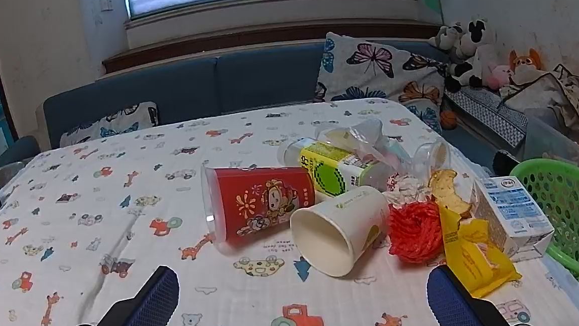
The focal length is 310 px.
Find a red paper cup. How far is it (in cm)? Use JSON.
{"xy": [244, 201], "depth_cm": 29.8}
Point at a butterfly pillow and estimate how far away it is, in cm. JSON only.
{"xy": [355, 67], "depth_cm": 124.9}
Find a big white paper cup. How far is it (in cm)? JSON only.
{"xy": [322, 238], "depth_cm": 30.8}
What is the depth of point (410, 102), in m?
1.24
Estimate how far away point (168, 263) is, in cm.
30.9
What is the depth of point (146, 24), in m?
1.74
